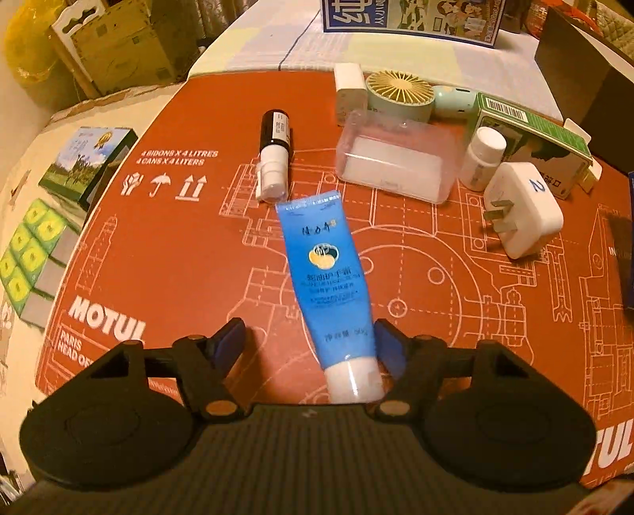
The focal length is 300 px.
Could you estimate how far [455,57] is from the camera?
30.0cm

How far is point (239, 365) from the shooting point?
0.530 ft

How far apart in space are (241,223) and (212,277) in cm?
4.4

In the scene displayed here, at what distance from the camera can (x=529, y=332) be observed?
0.15m

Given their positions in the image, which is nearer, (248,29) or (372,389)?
(372,389)

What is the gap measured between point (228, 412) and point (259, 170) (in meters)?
0.18

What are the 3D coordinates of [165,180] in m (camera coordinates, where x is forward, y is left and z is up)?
(0.234, 0.127, 0.064)

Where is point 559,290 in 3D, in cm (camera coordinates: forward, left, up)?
(16.1, -18.7, -2.9)

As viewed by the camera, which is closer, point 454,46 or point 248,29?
point 454,46

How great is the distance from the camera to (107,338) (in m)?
0.17

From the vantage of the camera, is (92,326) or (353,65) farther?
(353,65)

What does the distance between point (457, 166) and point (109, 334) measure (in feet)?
0.98

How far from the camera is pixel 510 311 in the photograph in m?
0.16

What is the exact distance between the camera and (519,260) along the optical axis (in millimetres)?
175

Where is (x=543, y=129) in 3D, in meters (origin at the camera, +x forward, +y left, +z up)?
(0.162, -0.182, 0.095)

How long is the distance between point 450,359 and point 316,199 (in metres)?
0.14

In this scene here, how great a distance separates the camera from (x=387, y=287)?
0.579 ft

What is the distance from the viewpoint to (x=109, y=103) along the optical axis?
0.84 m

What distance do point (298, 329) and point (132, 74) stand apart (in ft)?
3.90

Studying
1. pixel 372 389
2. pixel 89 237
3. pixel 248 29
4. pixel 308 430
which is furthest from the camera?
pixel 248 29

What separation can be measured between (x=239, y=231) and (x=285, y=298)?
0.06 meters

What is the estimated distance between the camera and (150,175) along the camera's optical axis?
240mm

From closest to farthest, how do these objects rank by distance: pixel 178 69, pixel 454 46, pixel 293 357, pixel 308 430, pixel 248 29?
pixel 308 430 → pixel 293 357 → pixel 454 46 → pixel 248 29 → pixel 178 69
